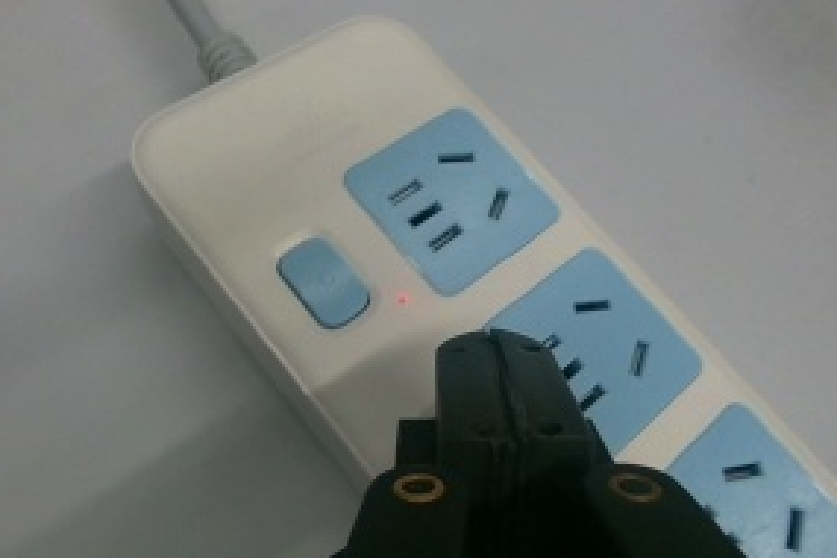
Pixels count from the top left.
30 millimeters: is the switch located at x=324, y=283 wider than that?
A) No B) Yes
A
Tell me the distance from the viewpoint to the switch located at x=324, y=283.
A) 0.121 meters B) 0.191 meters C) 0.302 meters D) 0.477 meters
A
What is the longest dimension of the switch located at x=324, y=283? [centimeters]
1.8 centimeters
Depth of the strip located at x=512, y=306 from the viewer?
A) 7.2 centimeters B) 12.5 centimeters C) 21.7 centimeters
B
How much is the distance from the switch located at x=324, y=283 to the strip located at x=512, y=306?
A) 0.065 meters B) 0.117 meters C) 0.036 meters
C
